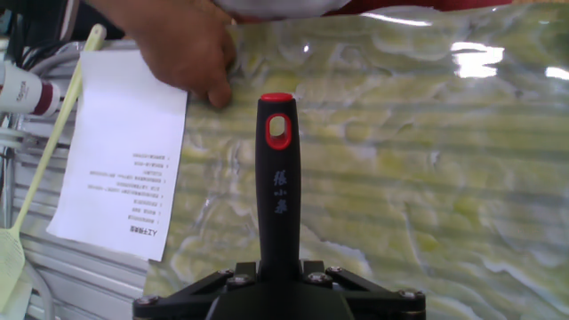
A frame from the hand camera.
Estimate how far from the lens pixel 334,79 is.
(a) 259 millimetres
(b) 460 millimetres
b
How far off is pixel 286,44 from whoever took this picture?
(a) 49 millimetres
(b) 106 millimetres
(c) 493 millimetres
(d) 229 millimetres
c
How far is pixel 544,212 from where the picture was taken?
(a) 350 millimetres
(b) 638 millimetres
a
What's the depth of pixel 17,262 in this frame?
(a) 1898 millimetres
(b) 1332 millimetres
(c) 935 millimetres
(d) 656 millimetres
d
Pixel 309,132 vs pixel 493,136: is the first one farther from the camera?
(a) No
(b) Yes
b
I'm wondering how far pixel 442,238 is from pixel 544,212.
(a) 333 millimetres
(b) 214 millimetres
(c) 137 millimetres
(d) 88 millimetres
d
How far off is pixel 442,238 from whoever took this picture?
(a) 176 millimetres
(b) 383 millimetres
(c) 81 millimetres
b
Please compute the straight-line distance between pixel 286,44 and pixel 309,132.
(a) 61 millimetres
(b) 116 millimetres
b
